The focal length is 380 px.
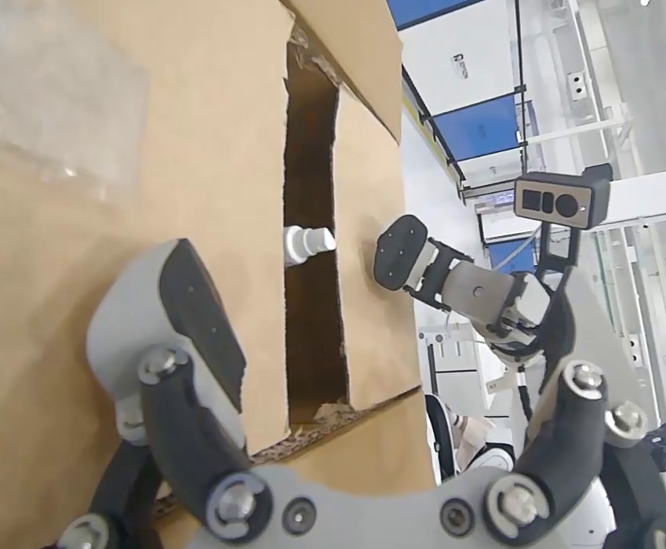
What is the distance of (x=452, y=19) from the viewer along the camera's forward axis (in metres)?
2.791

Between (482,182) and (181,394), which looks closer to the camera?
(181,394)

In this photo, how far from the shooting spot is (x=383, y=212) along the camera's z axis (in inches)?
12.42

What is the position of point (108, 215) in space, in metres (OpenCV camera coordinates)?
(-0.062, -0.017, 0.110)

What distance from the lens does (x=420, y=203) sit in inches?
152.83

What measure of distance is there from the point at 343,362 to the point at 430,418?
200.6 centimetres

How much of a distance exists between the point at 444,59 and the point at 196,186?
151.25 inches

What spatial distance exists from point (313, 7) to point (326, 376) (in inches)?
8.92

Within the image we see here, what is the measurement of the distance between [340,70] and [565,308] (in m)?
0.229

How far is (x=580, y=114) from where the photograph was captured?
182.75 inches

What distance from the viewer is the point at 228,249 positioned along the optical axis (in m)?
0.151

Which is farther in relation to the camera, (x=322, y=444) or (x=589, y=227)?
(x=589, y=227)

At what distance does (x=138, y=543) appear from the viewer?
0.077 m

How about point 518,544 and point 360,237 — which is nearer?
point 518,544

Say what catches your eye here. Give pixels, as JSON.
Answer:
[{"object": "white bottle cap", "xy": [307, 244]}]

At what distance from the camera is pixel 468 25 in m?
2.848

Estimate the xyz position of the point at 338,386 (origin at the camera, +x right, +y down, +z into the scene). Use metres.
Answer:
(0.004, 0.068, 0.232)

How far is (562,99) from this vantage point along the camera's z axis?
456.5 centimetres
